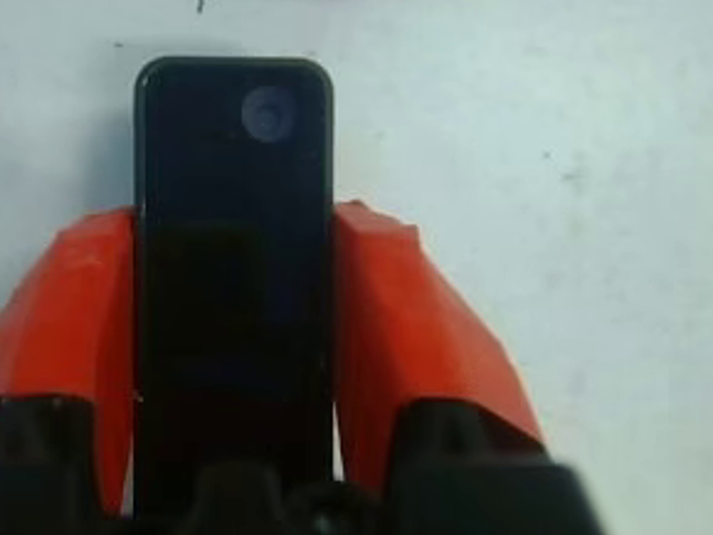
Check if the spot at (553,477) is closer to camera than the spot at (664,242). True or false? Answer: true
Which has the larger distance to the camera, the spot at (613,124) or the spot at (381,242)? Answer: the spot at (613,124)
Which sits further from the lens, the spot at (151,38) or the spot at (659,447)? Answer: the spot at (659,447)
